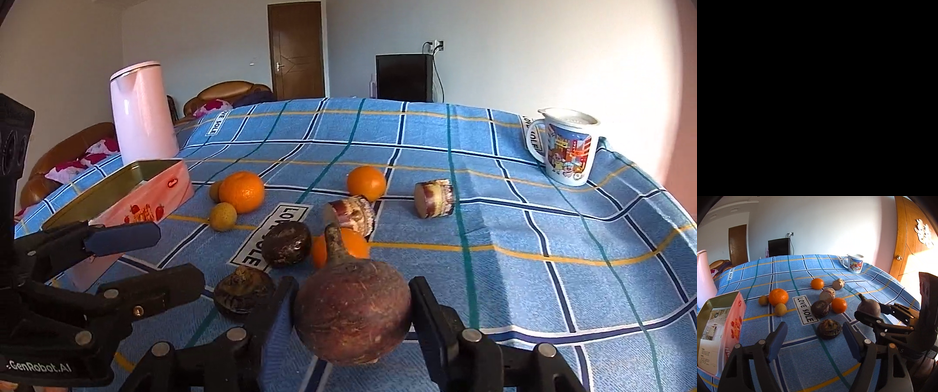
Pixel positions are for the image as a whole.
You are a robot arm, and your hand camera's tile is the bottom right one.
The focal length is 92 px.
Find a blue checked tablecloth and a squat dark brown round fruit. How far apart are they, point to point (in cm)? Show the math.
Blue checked tablecloth: pixel (802, 362), depth ≈ 11.0 cm
Squat dark brown round fruit: pixel (829, 328), depth ≈ 14.1 cm
Difference in the image plane ≈ 6.0 cm
Depth difference = 14.1 - 11.0 = 3.1 cm
Distance = sqrt(difference in the image plane^2 + depth difference^2) = sqrt(6.0^2 + 3.1^2) = 6.8 cm
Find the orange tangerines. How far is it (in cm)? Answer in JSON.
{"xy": [778, 297], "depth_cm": 18.8}
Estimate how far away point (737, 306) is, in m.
0.14
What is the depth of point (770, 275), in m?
0.34
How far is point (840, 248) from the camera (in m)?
1.09
